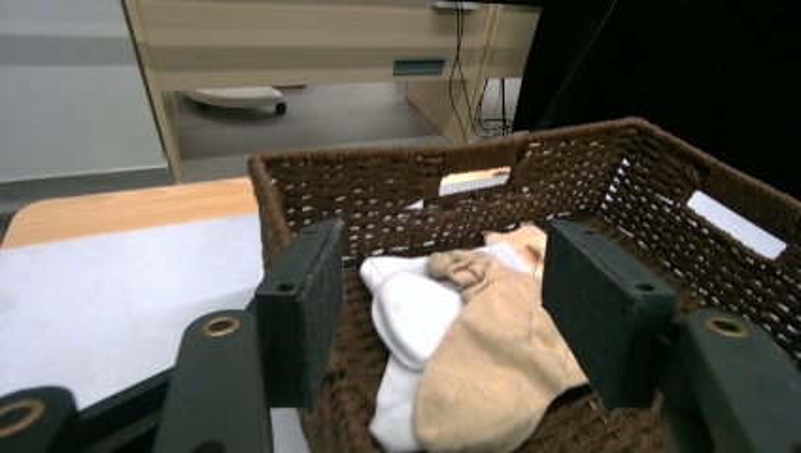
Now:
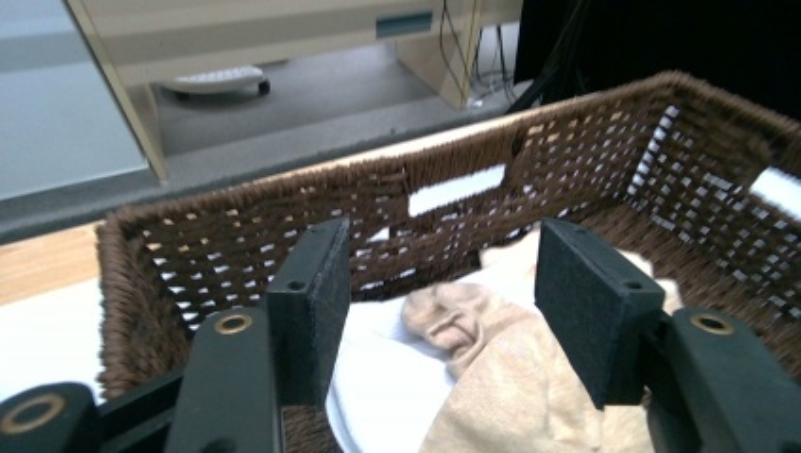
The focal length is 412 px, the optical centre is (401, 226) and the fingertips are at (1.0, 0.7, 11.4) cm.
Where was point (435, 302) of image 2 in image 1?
[452, 258]
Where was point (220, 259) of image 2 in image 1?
[308, 200]
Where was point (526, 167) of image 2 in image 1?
[525, 171]
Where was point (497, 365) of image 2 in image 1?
[497, 296]
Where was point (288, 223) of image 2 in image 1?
[358, 182]
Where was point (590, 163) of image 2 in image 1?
[573, 177]
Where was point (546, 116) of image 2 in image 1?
[543, 134]
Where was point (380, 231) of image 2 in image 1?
[417, 201]
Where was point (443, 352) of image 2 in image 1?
[458, 287]
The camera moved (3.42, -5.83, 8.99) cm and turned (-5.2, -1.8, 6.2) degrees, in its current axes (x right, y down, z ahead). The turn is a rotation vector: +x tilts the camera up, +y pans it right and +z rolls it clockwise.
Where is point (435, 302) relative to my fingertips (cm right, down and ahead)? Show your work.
Match in image 1: (452, 258)
Lens distortion: small
With the camera's turn undone = (452, 258) rotated by (5.2, 1.8, -6.2) degrees = (466, 214)
Disparity in y = 214 - 302 = -88 px
Pixels from centre = 214 - 226 = -12 px
Depth = (focal length × move down - pixels from centre × move ahead) / disparity = (412 × (-5.83) - (-12) × 8.99) / (-88) = (-2401.96 - (-107.88)) / (-88) = -2294.08 / (-88) = 26.1 cm
Right of the camera = (x - centre x) × depth / focal length = (435 - 401) × 26.1 / 412 = 2.2 cm
Down from the camera = (y - centre y) × depth / focal length = (302 - 226) × 26.1 / 412 = 4.8 cm
Offset = (right, down, depth) - fingertips = (2.2, 4.8, 26.1) - (1.0, 0.7, 11.4) = (1.2, 4.1, 14.7) cm
Would the fingertips close on that exact spot? no
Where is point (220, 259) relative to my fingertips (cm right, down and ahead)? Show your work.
Match in image 1: (308, 200)
Lens distortion: small
With the camera's turn undone = (308, 200) rotated by (5.2, 1.8, -6.2) degrees = (316, 172)
Disparity in x = 316 - 220 = 96 px
Pixels from centre = 316 - 401 = -85 px
Depth = (focal length × move right - pixels from centre × move ahead) / disparity = (412 × 3.42 - (-85) × 8.99) / 96 = (1409.04 - (-764.15)) / 96 = 2173.19 / 96 = 22.6 cm
Right of the camera = (x - centre x) × depth / focal length = (220 - 401) × 22.6 / 412 = -9.9 cm
Down from the camera = (y - centre y) × depth / focal length = (259 - 226) × 22.6 / 412 = 1.8 cm
Offset = (right, down, depth) - fingertips = (-9.9, 1.8, 22.6) - (1.0, 0.7, 11.4) = (-10.9, 1.1, 11.2) cm
Would the fingertips close on that exact spot? no
